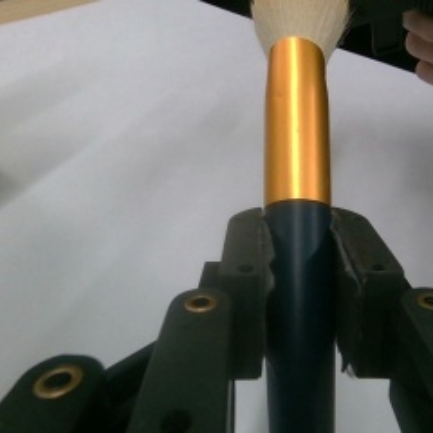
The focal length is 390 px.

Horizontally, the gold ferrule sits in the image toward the right.
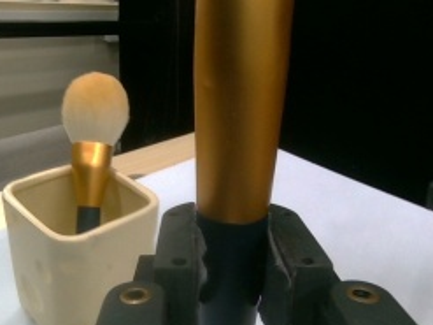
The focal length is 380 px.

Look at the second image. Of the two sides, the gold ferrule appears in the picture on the left.
